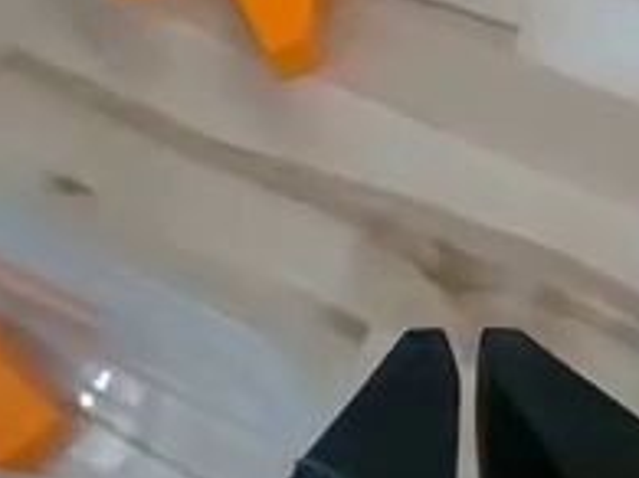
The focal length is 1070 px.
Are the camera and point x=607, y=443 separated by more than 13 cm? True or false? false
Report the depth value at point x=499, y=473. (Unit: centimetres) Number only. 9.2
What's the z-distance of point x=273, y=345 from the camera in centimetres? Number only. 44.3
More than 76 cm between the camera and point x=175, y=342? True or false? false
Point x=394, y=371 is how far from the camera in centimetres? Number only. 9.1
